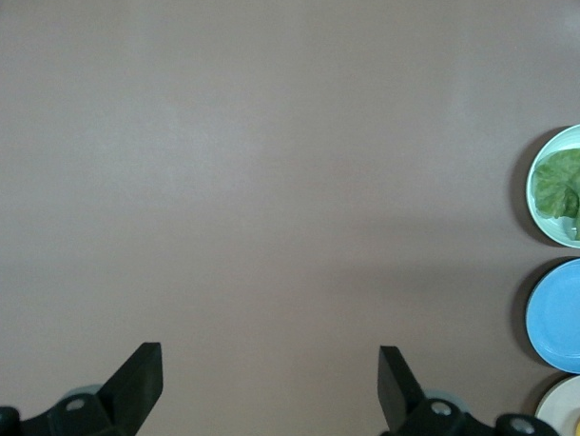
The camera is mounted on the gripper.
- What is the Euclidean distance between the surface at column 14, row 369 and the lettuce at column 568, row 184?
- ~0.990 m
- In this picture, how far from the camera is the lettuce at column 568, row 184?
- ~0.584 m
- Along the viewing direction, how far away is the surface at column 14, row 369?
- ~0.647 m
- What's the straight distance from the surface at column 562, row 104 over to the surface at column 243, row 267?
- ~0.581 m
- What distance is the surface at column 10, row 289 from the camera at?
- ~0.634 m
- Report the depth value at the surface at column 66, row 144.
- ~0.609 m
